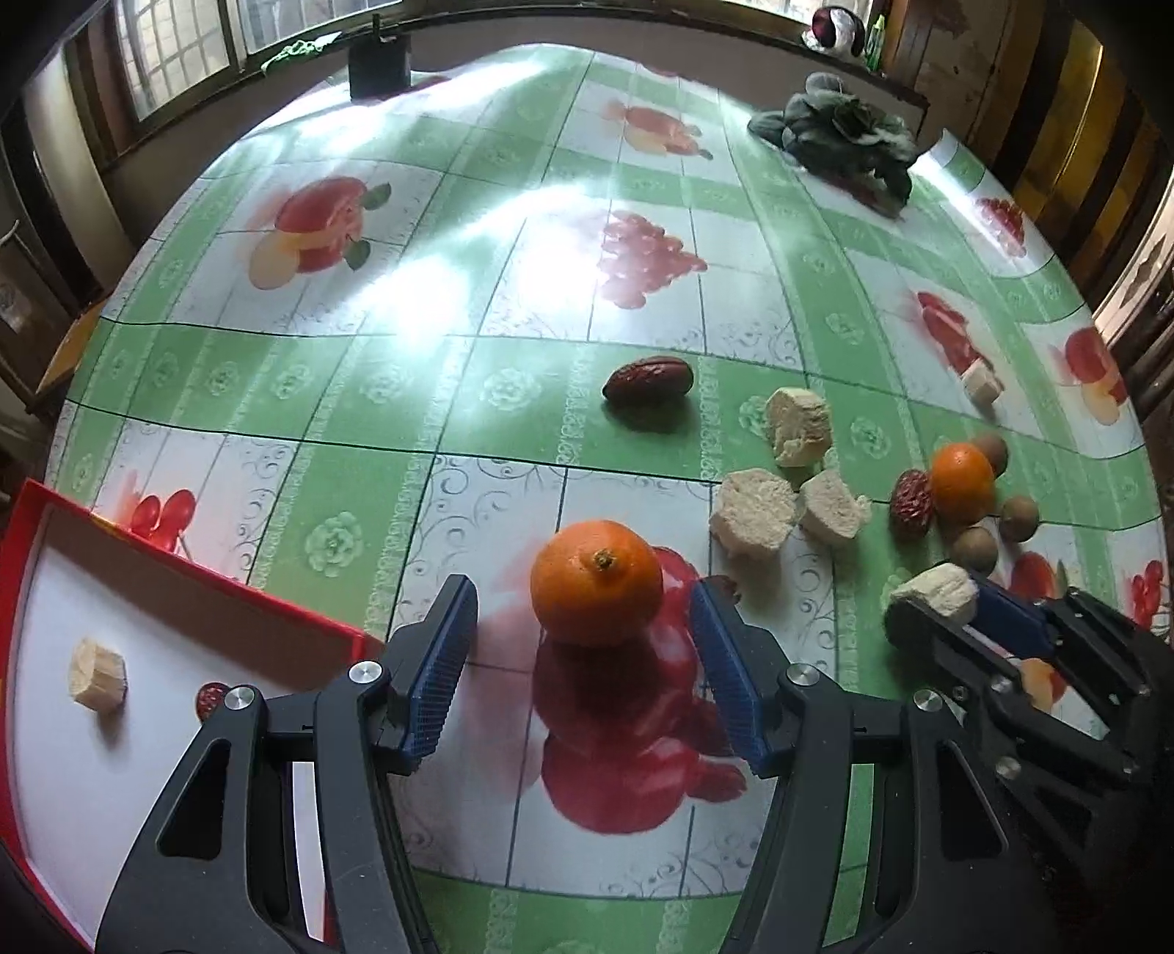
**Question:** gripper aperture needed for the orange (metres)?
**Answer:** 0.033 metres

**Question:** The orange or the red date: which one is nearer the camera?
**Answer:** the orange

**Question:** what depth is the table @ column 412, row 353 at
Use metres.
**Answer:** 0.175 metres

